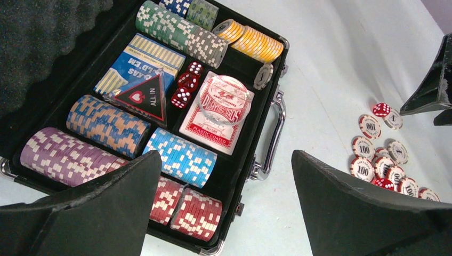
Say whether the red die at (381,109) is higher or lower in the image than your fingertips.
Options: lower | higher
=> higher
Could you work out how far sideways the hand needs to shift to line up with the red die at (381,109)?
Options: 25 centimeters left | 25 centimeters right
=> 25 centimeters right
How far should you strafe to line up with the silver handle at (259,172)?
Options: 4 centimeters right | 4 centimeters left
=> 4 centimeters right
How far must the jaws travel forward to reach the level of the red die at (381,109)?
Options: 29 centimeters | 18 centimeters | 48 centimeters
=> 18 centimeters
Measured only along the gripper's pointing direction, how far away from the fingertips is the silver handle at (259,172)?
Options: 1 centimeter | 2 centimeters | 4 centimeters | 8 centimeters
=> 4 centimeters
